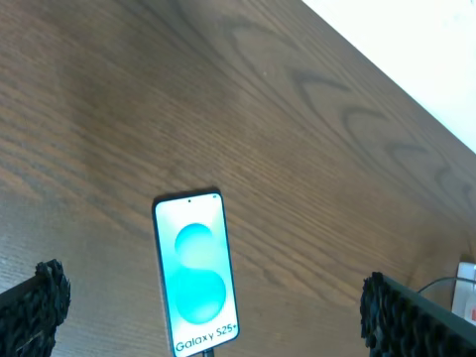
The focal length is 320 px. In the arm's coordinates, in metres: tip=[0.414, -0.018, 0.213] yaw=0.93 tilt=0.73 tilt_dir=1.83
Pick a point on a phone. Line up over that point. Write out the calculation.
Phone: at (188, 212)
Going straight down, the gripper lands at: (93, 234)
Gap right in the image ≈ 0.089 m
Gap up in the image ≈ 0.020 m
Image right, in the arm's axes = (cos(yaw), sin(yaw)) = (cos(0.93), sin(0.93)) = (0.598, 0.802)
Image up, in the arm's axes = (-sin(yaw), cos(yaw)) = (-0.802, 0.598)
Move = gap right × image right + gap up × image up = 0.089 × (0.598, 0.802) + 0.020 × (-0.802, 0.598) = (0.037, 0.083) m
New position = tip + move = (0.414, -0.018) + (0.037, 0.083) = (0.451, 0.065) m
Length of the move = √(0.037² + 0.083²) = 0.091 m
Lined up already (within 0.02 m)? 0.091 ≥ 0.02, so no
